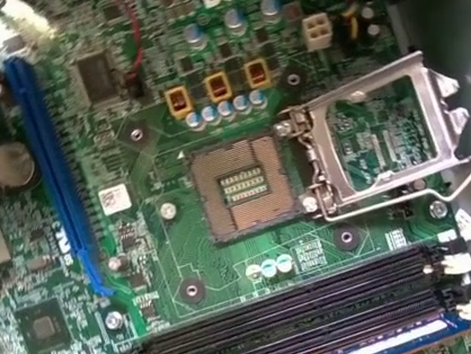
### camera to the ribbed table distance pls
not in frame

